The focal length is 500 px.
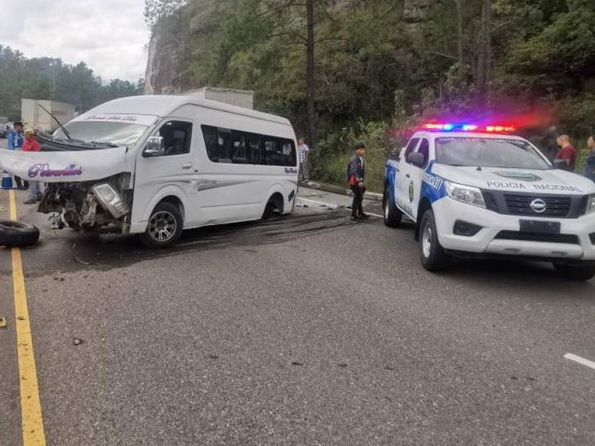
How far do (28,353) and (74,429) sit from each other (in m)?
1.25

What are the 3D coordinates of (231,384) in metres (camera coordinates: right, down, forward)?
(-0.46, 1.12, 3.48)

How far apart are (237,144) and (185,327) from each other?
5080mm

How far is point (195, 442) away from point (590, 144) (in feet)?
34.2

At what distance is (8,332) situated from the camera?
422cm

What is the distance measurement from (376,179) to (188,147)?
35.3ft

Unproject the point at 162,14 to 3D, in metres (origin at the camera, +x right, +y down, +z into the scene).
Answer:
(-17.91, -27.72, 66.62)

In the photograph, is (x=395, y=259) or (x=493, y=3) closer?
(x=395, y=259)

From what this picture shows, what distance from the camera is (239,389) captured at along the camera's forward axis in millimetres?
3425

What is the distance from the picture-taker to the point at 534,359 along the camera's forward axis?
4.06 metres

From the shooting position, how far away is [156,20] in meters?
68.7

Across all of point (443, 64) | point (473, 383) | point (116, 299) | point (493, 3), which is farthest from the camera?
point (443, 64)

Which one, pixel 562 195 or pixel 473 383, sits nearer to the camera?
pixel 473 383

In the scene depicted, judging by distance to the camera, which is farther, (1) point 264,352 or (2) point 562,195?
(2) point 562,195

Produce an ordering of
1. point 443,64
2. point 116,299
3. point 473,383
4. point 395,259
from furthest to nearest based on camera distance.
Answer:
1. point 443,64
2. point 395,259
3. point 116,299
4. point 473,383

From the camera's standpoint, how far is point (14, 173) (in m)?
6.66

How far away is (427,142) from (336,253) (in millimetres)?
2352

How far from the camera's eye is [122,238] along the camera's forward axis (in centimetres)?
813

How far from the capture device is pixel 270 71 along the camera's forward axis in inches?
818

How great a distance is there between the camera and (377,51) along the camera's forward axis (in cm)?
2268

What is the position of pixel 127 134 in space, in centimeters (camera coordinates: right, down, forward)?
(-244, -127, 719)

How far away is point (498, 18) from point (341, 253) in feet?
62.8

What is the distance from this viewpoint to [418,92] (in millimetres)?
25141
